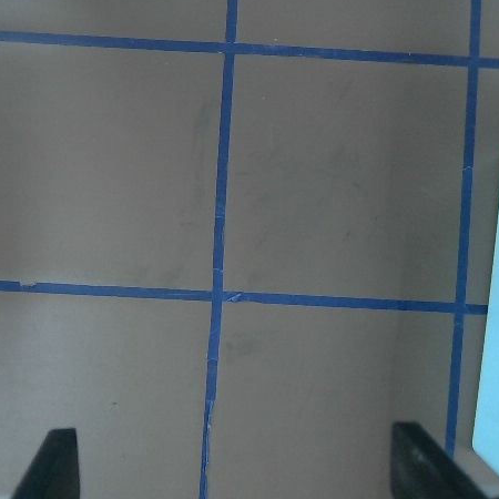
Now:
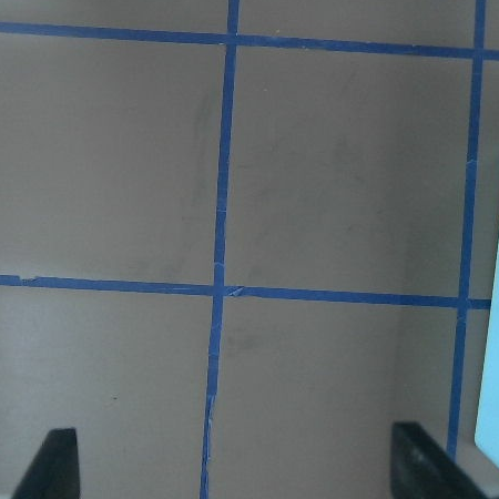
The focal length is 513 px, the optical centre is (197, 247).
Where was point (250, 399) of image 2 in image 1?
[248, 404]
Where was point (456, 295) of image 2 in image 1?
[453, 301]
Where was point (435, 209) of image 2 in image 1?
[431, 215]
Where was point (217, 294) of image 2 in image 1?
[216, 299]
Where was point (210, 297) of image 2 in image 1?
[209, 303]
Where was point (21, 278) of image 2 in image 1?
[21, 284]
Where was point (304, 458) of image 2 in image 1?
[302, 463]
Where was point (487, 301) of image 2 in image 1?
[484, 306]
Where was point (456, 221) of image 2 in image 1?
[452, 227]
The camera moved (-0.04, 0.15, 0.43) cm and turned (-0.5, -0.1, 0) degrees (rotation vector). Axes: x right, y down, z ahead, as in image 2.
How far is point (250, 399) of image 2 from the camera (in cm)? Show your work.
Match in image 1: (248, 404)
Lens distortion: small
Without the rotation = (248, 404) rotated by (0.5, 0.1, 0) degrees = (249, 399)
Disparity in x = 249 − 250 = -1 px, too small to triangulate
Estimated depth ≈ 50.1 cm
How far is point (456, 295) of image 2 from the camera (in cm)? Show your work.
Match in image 1: (453, 301)
Lens distortion: small
Without the rotation = (453, 301) rotated by (0.5, 0.1, 0) degrees = (454, 297)
Disparity in x = 454 − 456 = -2 px, too small to triangulate
Estimated depth ≈ 50.0 cm
